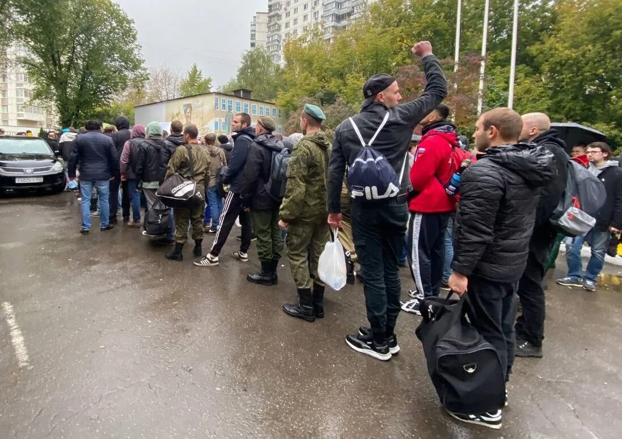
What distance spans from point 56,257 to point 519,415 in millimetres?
5899

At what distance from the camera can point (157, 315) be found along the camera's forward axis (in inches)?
150

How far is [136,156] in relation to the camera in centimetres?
646

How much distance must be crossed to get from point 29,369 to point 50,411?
0.65m

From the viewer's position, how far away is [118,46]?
2880 centimetres

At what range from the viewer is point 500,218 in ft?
7.70

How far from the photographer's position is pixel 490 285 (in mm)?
2430

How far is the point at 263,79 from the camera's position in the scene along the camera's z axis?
56062mm

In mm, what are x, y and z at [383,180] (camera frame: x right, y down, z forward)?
(540, -287, 2826)

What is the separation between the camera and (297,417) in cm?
247

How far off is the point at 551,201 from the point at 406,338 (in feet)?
5.81

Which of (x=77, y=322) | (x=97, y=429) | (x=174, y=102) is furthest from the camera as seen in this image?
(x=174, y=102)

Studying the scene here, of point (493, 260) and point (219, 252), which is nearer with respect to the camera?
point (493, 260)

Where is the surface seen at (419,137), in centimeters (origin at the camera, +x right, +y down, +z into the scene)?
(147, -110, 512)

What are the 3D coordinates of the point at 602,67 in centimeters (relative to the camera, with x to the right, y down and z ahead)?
(1282, -668, 1670)

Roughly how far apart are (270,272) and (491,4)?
30778 mm

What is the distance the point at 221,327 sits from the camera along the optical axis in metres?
3.63

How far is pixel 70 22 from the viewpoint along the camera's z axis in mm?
23984

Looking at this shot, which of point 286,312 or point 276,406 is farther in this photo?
point 286,312

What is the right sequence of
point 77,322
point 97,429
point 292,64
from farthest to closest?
point 292,64 > point 77,322 > point 97,429

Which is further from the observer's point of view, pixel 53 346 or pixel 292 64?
pixel 292 64

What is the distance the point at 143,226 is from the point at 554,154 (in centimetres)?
599

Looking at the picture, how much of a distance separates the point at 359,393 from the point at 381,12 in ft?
116
